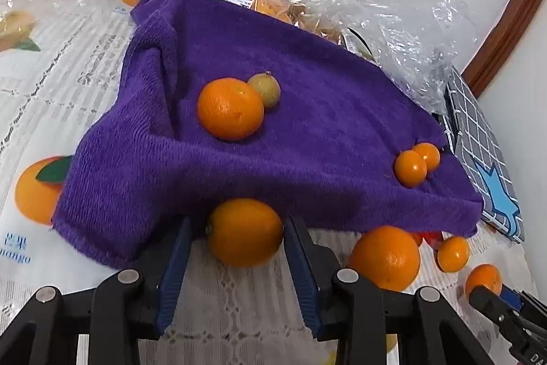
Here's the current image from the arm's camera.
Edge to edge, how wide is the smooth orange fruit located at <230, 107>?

1.6 inches

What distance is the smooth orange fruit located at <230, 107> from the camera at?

6.3 inches

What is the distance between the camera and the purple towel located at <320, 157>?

8.1 inches

